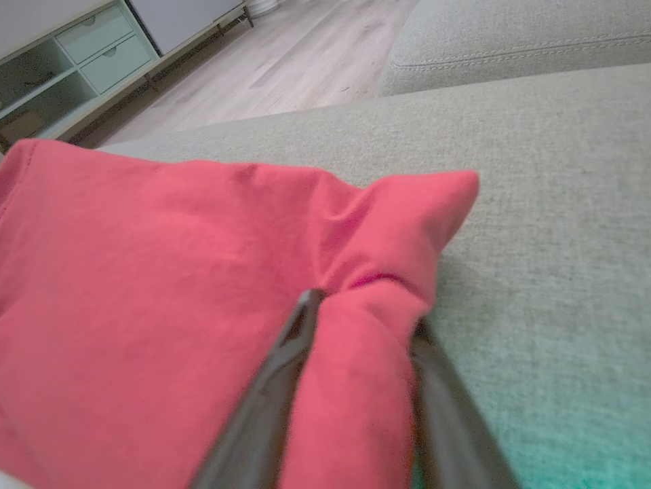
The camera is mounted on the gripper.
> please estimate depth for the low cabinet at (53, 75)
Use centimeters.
169.6
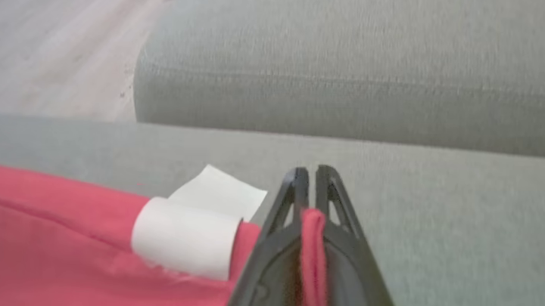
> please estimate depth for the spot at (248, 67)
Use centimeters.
37.2
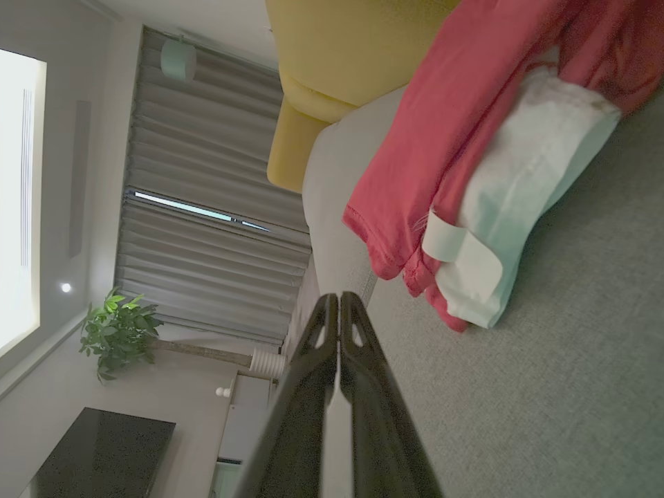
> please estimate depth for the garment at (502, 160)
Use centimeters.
16.2
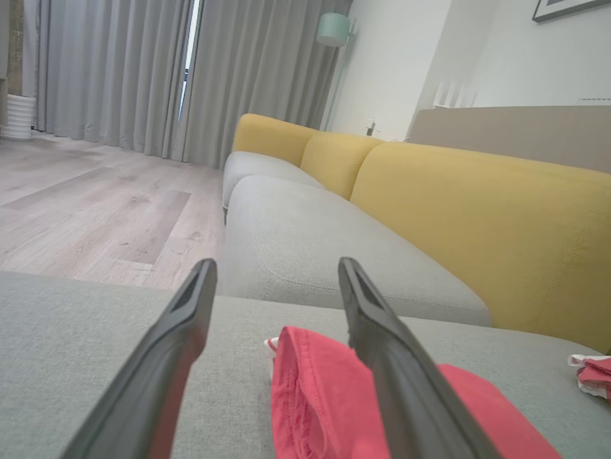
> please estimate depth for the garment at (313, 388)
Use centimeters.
19.9
